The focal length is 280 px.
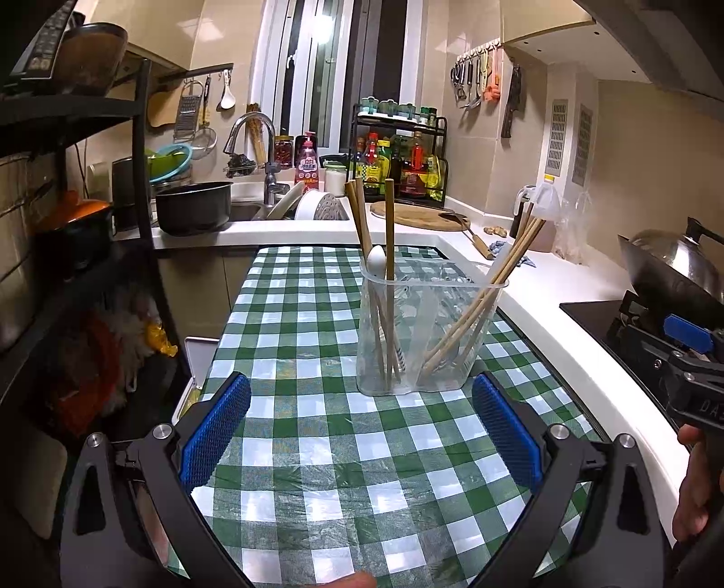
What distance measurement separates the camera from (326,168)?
1.087 m

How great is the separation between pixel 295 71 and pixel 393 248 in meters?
1.291

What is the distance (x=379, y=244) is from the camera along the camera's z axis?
73.6 cm

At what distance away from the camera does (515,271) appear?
1.849 ft

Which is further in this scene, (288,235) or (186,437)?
(288,235)

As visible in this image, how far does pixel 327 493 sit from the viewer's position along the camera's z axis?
0.199m

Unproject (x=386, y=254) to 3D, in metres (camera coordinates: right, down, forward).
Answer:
(0.020, -0.033, 0.231)

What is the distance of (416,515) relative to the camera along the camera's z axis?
0.182 m

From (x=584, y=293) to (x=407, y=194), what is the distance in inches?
31.15

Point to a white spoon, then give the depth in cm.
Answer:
(377,263), 23.3 cm

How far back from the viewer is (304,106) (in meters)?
1.062

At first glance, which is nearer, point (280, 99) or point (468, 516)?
point (468, 516)

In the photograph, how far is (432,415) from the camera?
288 mm

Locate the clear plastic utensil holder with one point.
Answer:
(428,335)

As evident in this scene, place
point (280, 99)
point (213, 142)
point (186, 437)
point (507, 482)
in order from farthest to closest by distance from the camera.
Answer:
point (280, 99) > point (213, 142) > point (507, 482) > point (186, 437)

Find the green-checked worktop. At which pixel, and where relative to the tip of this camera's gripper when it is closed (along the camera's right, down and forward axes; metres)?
[317, 452], offset (-0.044, 0.119, 0.105)

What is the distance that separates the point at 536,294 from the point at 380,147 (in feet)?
2.807

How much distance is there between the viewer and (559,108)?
62.0cm

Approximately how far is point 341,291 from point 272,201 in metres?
0.685

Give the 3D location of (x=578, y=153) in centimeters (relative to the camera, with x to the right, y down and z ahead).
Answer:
(73.1, -47.6, 63.8)
